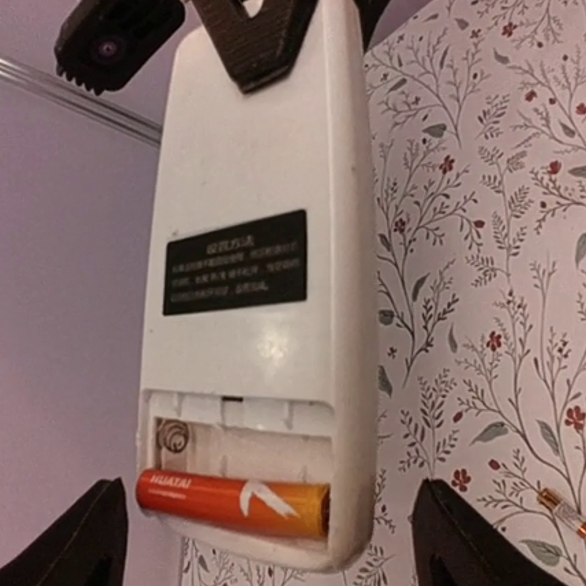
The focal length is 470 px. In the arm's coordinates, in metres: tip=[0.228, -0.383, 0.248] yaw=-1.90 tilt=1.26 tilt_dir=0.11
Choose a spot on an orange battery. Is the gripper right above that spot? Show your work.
Orange battery: at (250, 507)
Going straight down, the gripper lands at: (270, 510)
Error right in the picture ≈ 0.010 m, after correcting for the viewing angle (in raw pixels, the point is left of the landing spot)
Error up in the picture ≈ -0.001 m
Picture right, in the arm's axes = (cos(yaw), sin(yaw)) = (cos(-1.90), sin(-1.90)) = (-0.323, -0.946)
Picture up, in the arm's axes = (-sin(yaw), cos(yaw)) = (0.946, -0.323)
Move = error right · picture right + error up · picture up = 0.010 · (-0.323, -0.946) + (-0.001) · (0.946, -0.323) = (-0.004, -0.009) m
Target = tip + move = (0.228, -0.383) + (-0.004, -0.009) = (0.224, -0.392) m
Length of the move = √((-0.004)² + (-0.009)²) = 0.010 m
Lined up (within 0.02 m)? 0.010 < 0.02, so yes
